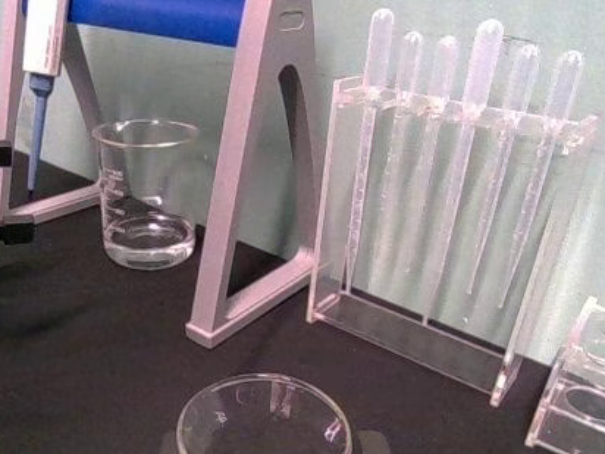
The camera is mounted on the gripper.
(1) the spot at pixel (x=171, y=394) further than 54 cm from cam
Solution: no
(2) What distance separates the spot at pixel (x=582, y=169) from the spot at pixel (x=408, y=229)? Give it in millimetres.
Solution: Somewhere around 142 mm.
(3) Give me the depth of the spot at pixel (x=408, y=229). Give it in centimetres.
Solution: I'd estimate 46.9 cm.
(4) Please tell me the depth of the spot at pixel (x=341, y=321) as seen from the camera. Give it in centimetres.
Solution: Its depth is about 45.4 cm.
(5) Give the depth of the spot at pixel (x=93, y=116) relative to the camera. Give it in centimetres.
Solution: Depth: 61.4 cm.
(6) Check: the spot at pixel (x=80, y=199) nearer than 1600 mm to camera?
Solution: yes
